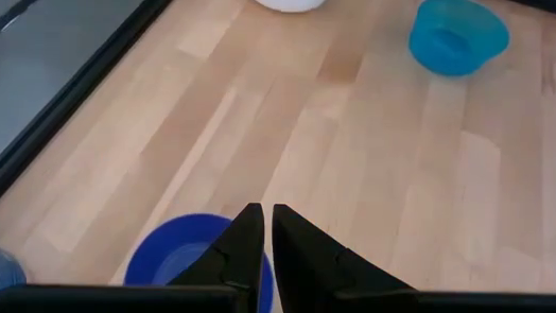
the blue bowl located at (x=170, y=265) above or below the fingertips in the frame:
below
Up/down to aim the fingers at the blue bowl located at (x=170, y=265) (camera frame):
down
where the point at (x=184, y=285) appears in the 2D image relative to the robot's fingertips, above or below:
below
